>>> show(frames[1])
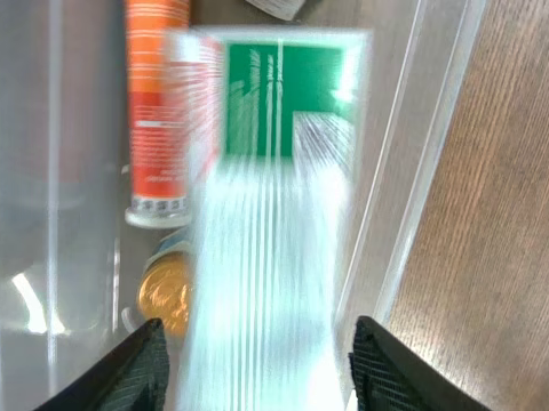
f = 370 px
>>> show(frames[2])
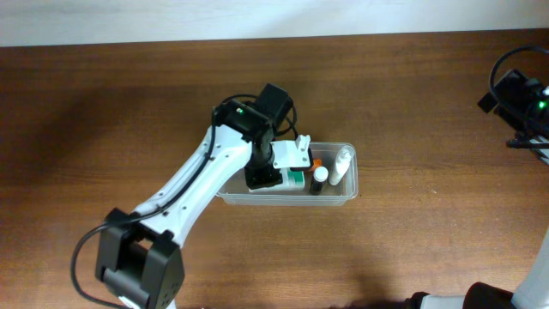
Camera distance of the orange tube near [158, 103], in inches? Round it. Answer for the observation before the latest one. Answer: 6 in
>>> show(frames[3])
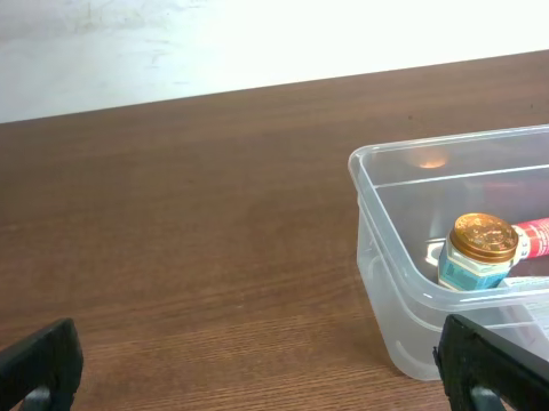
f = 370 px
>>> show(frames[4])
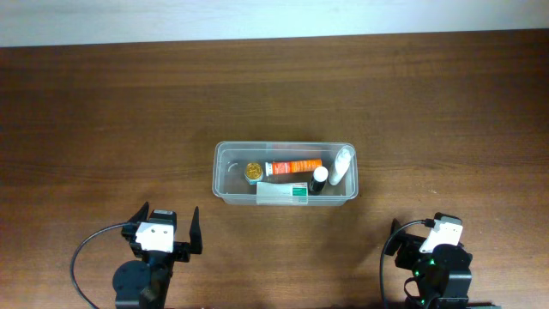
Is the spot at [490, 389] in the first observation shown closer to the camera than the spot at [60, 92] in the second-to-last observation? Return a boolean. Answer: true
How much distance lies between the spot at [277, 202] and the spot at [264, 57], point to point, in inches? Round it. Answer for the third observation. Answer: 12 in
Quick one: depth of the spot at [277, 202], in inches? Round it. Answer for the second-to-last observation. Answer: 15 in
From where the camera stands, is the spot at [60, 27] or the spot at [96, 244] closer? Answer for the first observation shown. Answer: the spot at [60, 27]
